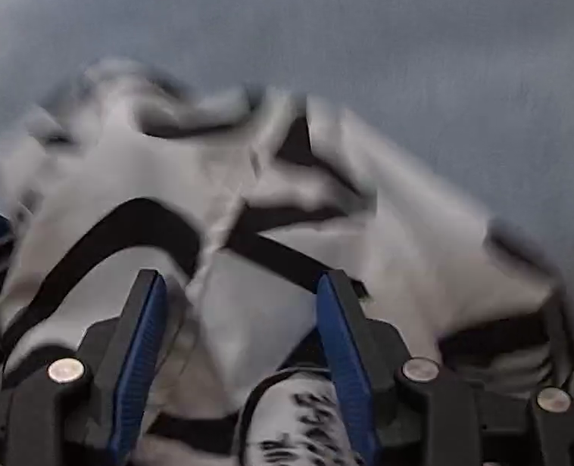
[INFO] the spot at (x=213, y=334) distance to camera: 4.7 inches
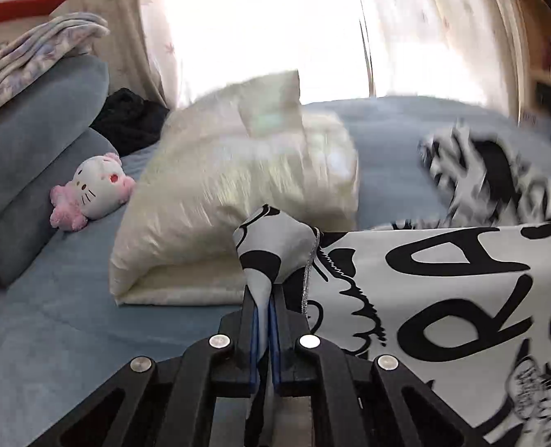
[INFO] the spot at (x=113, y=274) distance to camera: 8.3 inches
